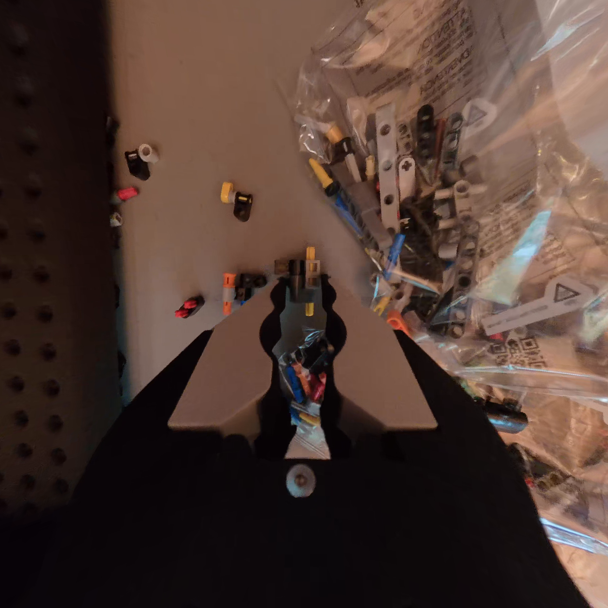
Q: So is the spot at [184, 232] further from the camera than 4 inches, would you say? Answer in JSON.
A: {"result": true}
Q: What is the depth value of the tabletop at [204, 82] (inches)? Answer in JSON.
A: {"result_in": 5.7}
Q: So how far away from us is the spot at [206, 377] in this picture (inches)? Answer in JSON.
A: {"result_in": 3.0}
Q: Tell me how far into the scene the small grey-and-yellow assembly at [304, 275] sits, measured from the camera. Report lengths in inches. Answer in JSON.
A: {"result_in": 5.6}
